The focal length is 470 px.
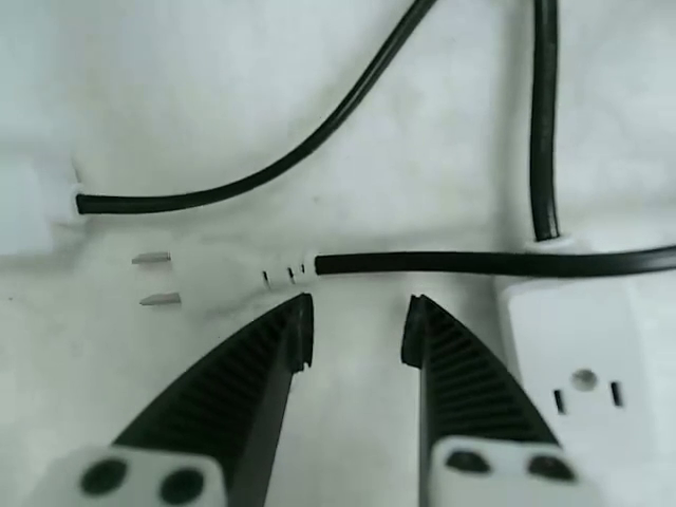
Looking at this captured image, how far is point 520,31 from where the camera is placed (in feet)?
0.352

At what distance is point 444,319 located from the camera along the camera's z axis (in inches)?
4.61

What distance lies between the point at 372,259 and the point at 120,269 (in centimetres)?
8.1

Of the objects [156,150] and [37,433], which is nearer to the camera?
[156,150]

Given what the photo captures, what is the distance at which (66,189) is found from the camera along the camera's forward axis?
0.128 metres

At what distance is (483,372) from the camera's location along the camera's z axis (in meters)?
0.099

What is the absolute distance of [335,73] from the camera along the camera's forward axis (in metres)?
0.118

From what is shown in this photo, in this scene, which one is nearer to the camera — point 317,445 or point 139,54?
point 139,54

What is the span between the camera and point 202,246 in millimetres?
127

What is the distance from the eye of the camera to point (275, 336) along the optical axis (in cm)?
11.2

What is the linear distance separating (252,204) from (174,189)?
0.024 meters

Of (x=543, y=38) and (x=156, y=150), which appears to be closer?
(x=543, y=38)

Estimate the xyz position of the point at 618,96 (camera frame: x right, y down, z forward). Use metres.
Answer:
(0.060, -0.035, 0.107)

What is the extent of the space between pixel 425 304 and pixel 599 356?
40 mm

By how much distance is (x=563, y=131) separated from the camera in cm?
11.1

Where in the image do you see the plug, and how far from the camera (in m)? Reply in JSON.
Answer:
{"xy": [217, 279], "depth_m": 0.128}

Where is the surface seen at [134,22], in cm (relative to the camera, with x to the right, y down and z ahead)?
(-5.6, -6.0, 12.5)

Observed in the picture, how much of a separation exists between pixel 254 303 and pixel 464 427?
0.076m
